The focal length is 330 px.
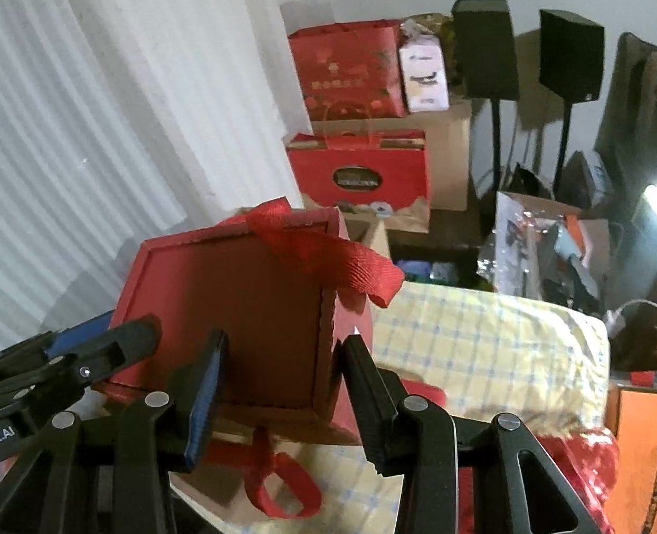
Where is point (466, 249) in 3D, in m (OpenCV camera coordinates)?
(0.335, -0.040, 0.737)

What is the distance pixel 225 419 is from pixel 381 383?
2.65 inches

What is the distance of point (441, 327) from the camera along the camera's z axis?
1.388ft

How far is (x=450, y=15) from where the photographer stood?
644mm

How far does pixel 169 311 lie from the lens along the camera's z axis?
142 millimetres

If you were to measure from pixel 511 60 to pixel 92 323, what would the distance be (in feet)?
2.675

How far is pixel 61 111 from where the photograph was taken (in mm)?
289

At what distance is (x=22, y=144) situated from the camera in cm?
27.0

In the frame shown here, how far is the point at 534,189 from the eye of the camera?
833mm

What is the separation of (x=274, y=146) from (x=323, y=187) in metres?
0.202

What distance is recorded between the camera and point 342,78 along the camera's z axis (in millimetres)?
615

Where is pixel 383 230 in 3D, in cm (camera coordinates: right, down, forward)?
(7.4, -4.7, 42.6)

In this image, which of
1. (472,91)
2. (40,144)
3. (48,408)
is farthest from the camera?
(472,91)

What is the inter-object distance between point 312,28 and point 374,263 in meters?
0.773

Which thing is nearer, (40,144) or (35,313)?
(40,144)

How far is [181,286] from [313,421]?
0.090 metres

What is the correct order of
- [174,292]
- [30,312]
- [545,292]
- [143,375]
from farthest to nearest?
1. [545,292]
2. [30,312]
3. [174,292]
4. [143,375]

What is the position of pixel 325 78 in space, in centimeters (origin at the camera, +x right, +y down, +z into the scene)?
(0.4, -40.9, 62.7)

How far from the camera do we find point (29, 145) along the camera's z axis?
0.919 feet

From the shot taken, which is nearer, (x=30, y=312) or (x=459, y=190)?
(x=30, y=312)

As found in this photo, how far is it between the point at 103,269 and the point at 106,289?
0.048m

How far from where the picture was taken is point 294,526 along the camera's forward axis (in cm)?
28.4
